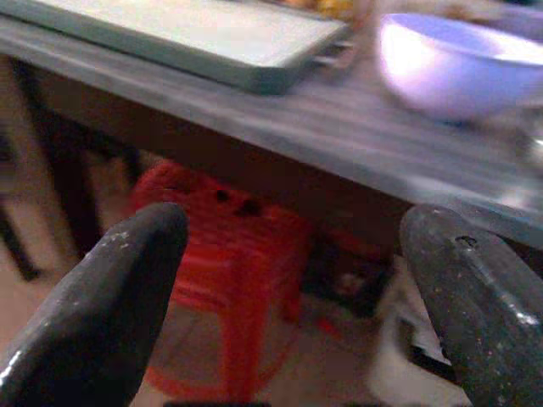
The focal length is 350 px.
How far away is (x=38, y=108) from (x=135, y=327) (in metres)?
0.393

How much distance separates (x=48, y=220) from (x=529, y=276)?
1.905 ft

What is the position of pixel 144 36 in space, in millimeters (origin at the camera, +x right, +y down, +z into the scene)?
(-108, -136, 281)

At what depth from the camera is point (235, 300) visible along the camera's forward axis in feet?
1.566

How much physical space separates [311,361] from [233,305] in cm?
46.5

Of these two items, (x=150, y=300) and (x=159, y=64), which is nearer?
(x=150, y=300)

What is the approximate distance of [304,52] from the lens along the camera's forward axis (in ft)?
1.001

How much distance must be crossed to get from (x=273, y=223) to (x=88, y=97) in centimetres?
29.0

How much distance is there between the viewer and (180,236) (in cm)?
9.3

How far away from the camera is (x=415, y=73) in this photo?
25.1 cm

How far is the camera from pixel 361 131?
0.814ft

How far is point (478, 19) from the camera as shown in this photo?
19.61 inches

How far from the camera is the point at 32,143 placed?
1.285 ft

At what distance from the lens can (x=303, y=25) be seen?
39.3 cm

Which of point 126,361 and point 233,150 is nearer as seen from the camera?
point 126,361

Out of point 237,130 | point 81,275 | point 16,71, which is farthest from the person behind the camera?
point 16,71

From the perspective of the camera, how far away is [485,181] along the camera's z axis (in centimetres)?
21.9

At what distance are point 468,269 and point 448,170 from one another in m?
0.175

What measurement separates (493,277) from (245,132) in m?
0.191

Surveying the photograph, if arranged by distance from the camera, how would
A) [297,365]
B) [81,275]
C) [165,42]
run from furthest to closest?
[297,365]
[165,42]
[81,275]

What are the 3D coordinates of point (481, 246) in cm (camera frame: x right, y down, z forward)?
(4.2, 0.9, 7.0)

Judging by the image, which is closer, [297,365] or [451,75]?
[451,75]

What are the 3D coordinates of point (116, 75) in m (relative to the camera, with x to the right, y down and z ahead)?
(-0.123, -0.098, 0.263)
